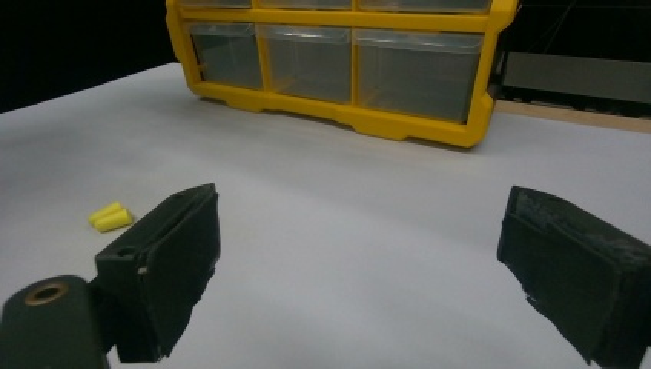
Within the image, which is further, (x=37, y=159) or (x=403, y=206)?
(x=37, y=159)

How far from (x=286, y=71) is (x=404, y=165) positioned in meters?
0.183

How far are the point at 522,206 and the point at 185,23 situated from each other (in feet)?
1.501

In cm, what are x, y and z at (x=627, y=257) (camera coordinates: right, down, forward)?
(5.6, 1.4, 6.2)

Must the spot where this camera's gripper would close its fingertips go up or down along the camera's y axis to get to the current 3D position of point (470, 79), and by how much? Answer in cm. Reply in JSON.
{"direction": "up", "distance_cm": 9.9}

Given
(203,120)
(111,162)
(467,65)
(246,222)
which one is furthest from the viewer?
(203,120)

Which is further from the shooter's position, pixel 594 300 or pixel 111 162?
pixel 111 162

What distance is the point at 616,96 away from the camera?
4.474 feet

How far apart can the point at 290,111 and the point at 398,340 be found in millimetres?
323

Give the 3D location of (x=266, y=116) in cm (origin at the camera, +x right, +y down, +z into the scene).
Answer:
(-7.5, -8.6, 42.6)

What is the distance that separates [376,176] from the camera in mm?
300

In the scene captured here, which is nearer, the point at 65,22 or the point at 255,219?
the point at 255,219

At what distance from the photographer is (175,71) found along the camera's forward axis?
617 millimetres

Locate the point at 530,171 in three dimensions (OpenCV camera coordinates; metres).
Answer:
(0.182, -0.011, 0.294)

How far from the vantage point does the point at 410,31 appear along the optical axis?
29.4cm

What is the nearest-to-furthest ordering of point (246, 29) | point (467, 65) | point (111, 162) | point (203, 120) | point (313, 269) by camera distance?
point (313, 269), point (467, 65), point (111, 162), point (246, 29), point (203, 120)

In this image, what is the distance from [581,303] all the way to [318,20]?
328 mm

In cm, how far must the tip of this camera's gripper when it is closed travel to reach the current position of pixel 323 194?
17.0

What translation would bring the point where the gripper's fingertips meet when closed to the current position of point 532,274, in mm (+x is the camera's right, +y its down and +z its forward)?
(43, 16, -29)

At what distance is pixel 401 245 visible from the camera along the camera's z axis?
0.228 metres

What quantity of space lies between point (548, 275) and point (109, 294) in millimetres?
94

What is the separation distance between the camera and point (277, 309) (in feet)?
0.629

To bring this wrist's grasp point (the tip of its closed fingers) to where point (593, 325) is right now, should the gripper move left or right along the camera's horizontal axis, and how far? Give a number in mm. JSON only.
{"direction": "right", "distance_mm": 45}

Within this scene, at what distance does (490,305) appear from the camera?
0.613 ft

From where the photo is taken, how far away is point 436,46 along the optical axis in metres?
0.283

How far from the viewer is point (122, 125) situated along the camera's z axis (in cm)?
42.4

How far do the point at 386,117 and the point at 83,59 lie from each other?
85.9 centimetres
